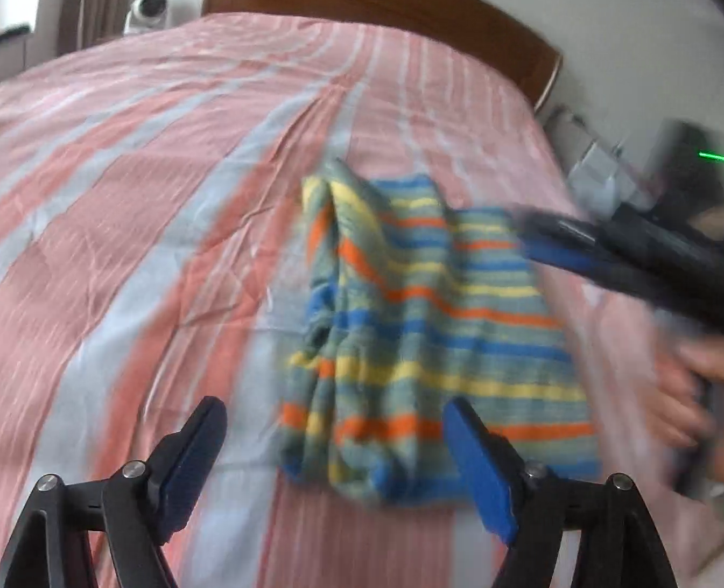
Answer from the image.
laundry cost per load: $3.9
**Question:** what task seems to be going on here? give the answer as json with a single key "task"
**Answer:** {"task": "handling or folding a striped cloth on a bed"}

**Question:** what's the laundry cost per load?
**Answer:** $3.9 per load

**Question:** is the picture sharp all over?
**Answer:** no, it's a bit soft overall and the right side is clearly motion blurred.

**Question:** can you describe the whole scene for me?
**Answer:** a striped piece of fabric in grey-green, blue, yellow and orange sits bunched up on a bed with a pink, white and coral striped cover. black gripper jaws show at the bottom edge, and another dark device with a hand near it is blurred on the right. a wooden headboard and a pale wall are in the background.

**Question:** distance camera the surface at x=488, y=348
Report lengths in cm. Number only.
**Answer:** 21.3

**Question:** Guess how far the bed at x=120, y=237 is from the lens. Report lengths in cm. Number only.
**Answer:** 17.0

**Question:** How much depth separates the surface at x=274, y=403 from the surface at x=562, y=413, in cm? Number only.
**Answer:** 4.5

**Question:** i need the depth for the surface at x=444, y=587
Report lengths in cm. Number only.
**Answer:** 11.2

